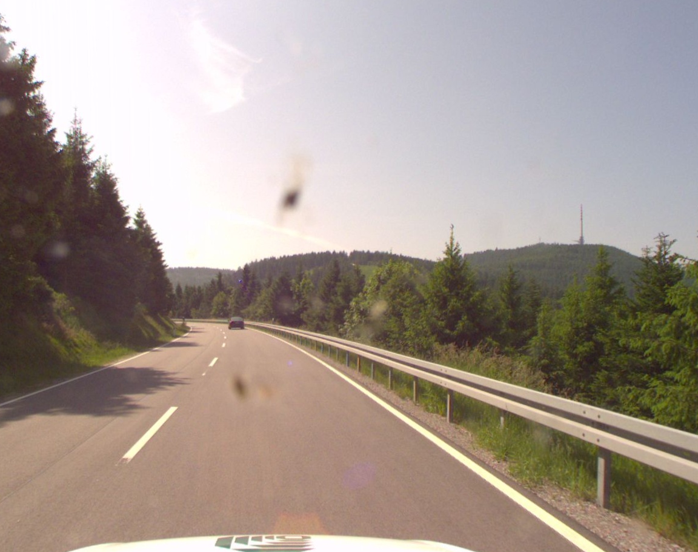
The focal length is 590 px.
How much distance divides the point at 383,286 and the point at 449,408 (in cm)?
3148

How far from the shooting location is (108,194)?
123 ft

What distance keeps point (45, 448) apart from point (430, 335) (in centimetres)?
2127

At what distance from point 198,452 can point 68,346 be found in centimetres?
1965

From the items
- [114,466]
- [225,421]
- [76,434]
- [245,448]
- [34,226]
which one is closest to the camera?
[114,466]

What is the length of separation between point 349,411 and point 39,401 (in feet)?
20.9

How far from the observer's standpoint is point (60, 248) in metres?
33.3

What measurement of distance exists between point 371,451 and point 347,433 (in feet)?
3.29

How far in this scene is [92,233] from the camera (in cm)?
3637

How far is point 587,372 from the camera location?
32826 mm

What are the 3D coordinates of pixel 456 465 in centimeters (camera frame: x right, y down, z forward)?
(102, 189, 605)

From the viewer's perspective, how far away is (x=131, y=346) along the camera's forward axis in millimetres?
29170

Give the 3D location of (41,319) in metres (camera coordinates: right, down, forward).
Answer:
(-13.72, 1.85, 24.15)

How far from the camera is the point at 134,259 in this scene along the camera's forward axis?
3720cm

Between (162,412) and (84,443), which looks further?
(162,412)

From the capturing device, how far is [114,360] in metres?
22.1

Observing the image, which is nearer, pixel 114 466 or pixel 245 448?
pixel 114 466

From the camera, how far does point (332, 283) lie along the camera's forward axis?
66.7m

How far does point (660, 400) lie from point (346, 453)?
8.71 meters

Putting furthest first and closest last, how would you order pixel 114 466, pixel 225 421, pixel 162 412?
pixel 162 412
pixel 225 421
pixel 114 466

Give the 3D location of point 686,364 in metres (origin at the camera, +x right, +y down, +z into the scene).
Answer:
(6.13, 1.68, 12.11)

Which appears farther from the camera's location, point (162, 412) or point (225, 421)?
point (162, 412)

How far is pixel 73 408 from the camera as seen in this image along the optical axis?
9721 mm
